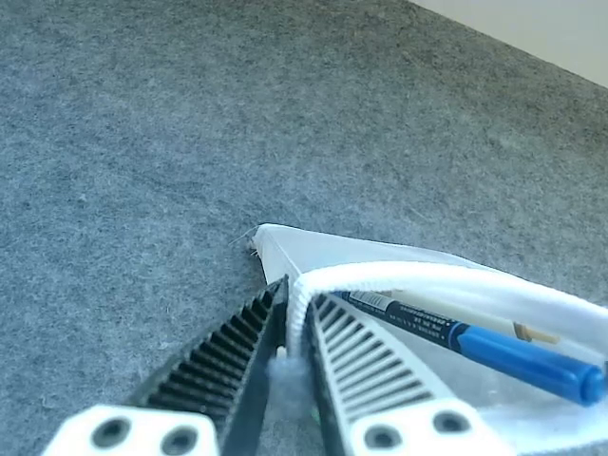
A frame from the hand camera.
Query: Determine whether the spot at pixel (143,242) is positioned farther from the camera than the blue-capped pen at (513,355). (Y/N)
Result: Y
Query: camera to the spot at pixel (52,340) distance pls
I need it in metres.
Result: approx. 0.257 metres
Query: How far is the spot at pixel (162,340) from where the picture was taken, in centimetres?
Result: approx. 27.0 centimetres
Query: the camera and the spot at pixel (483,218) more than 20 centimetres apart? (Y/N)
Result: Y
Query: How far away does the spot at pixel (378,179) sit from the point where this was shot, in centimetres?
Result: approx. 34.5 centimetres
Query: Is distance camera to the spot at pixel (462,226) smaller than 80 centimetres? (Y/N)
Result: Y
